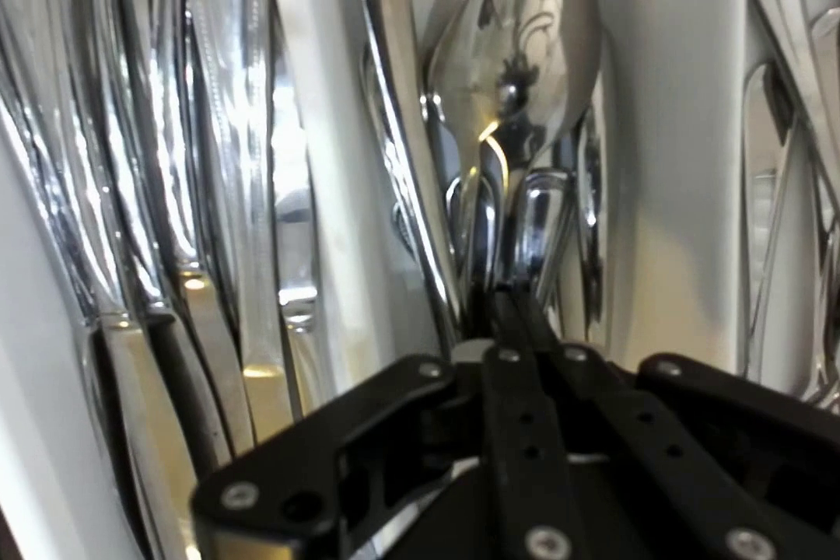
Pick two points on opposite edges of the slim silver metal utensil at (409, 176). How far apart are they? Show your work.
Real span: about 1.2 cm
Edges: (395, 179), (436, 172)
Apparent span = sqrt((436 - 395)^2 + (179 - 172)^2) = 42 px
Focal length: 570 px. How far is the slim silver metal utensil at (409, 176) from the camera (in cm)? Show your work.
Distance = focal length * real span / apparent span = 570 * 1.2 / 42 = 16.3 cm
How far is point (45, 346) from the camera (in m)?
0.16
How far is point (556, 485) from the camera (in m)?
0.08
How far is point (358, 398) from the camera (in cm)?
11.1
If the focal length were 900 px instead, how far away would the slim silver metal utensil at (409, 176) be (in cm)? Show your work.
Distance = focal length * real span / apparent span = 900 * 1.2 / 42 = 25.7 cm
